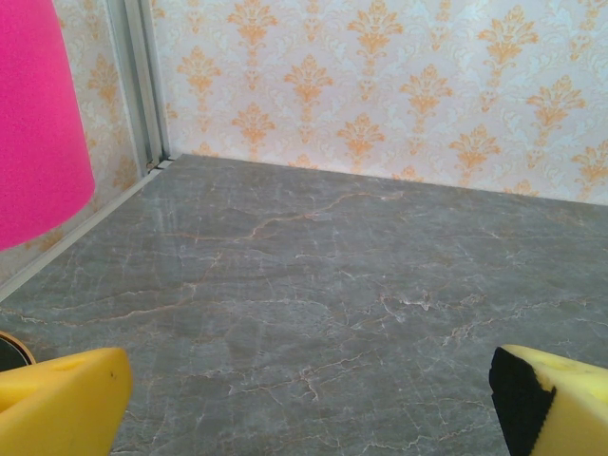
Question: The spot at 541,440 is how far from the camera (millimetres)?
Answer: 74 millimetres

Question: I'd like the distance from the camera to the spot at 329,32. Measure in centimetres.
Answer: 42.6 centimetres

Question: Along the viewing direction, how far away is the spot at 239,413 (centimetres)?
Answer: 20.0 centimetres

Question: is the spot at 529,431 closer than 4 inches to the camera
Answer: yes

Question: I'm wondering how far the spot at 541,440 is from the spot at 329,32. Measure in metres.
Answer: 0.443 metres

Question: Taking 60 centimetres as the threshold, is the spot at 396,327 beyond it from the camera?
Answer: no

